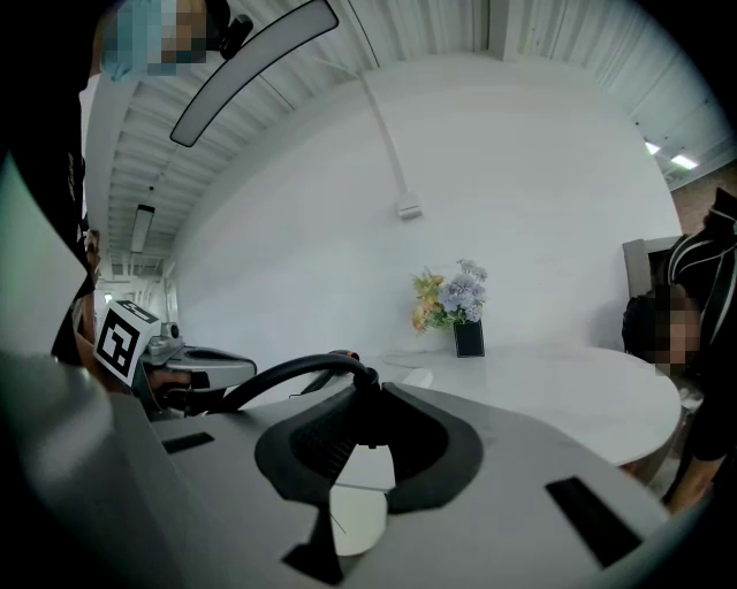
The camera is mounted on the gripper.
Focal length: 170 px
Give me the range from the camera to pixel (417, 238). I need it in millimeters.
675 millimeters
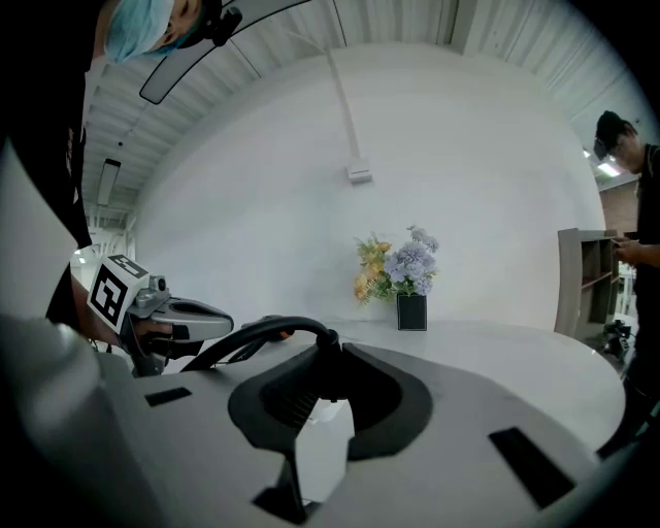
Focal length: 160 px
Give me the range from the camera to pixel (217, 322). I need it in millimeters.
170 millimeters
